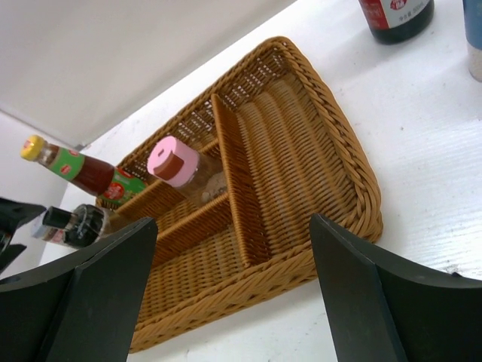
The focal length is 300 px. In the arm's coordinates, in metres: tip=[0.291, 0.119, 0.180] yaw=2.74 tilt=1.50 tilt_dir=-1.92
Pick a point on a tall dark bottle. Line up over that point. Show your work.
Tall dark bottle: pixel (395, 20)
Spot straight below the gripper: (352, 288)
Gap right in the image ≈ 0.118 m
Gap up in the image ≈ 0.240 m
Image right, in the arm's axes = (cos(yaw), sin(yaw)) = (cos(2.74), sin(2.74)) = (-0.920, 0.391)
Image up, in the arm's axes = (-sin(yaw), cos(yaw)) = (-0.391, -0.920)
Move = gap right * image right + gap up * image up = 0.118 * (-0.920, 0.391) + 0.240 * (-0.391, -0.920) = (-0.202, -0.175) m
Goal = tip + move = (0.291, 0.119) + (-0.202, -0.175) = (0.089, -0.056) m
Length of the move = sqrt((-0.202)^2 + (-0.175)^2) = 0.267 m
Lined up before moving (within 0.02 m)? 0.267 >= 0.02, so no
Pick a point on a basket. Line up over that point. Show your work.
Basket: pixel (230, 254)
Spot straight below the gripper: (352, 288)
Gap right in the image ≈ -0.127 m
Gap up in the image ≈ 0.059 m
Image right, in the arm's axes = (cos(yaw), sin(yaw)) = (cos(2.74), sin(2.74)) = (-0.920, 0.391)
Image up, in the arm's axes = (-sin(yaw), cos(yaw)) = (-0.391, -0.920)
Move = gap right * image right + gap up * image up = -0.127 * (-0.920, 0.391) + 0.059 * (-0.391, -0.920) = (0.094, -0.104) m
Goal = tip + move = (0.291, 0.119) + (0.094, -0.104) = (0.385, 0.015) m
Length of the move = sqrt(0.094^2 + (-0.104)^2) = 0.140 m
Lined up before moving (within 0.02 m)? 0.140 >= 0.02, so no
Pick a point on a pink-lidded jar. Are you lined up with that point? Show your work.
Pink-lidded jar: pixel (194, 173)
Spot straight below the gripper: (352, 288)
Gap right in the image ≈ -0.110 m
Gap up in the image ≈ 0.122 m
Image right, in the arm's axes = (cos(yaw), sin(yaw)) = (cos(2.74), sin(2.74)) = (-0.920, 0.391)
Image up, in the arm's axes = (-sin(yaw), cos(yaw)) = (-0.391, -0.920)
Move = gap right * image right + gap up * image up = -0.110 * (-0.920, 0.391) + 0.122 * (-0.391, -0.920) = (0.053, -0.155) m
Goal = tip + move = (0.291, 0.119) + (0.053, -0.155) = (0.344, -0.036) m
Length of the move = sqrt(0.053^2 + (-0.155)^2) = 0.164 m
Lined up (within 0.02 m)? 0.164 >= 0.02, so no
